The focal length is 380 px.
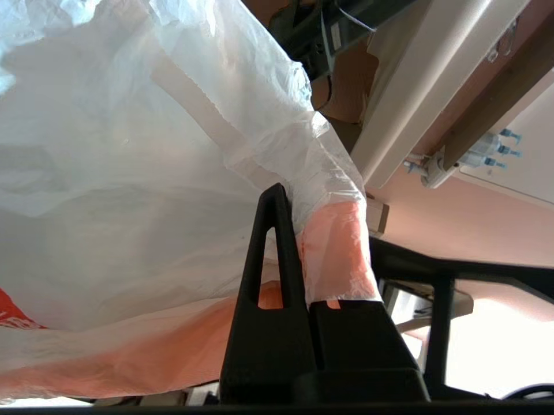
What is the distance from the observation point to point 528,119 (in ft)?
3.60

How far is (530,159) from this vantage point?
120.5cm

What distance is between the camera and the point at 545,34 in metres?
0.90

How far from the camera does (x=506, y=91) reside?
3.306 ft

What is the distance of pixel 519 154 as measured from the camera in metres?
1.19

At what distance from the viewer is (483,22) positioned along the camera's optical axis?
1.831 ft

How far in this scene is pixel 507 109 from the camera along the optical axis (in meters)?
1.00

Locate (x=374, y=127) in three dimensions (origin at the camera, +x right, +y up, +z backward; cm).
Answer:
(19.3, 15.9, -76.3)

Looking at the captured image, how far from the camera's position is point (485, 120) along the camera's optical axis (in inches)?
42.45

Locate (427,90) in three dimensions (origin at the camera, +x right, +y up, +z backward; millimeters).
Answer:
(258, 202, -665)

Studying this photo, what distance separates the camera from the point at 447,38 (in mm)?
570

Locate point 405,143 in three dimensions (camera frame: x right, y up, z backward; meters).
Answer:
(0.268, 0.135, -0.806)
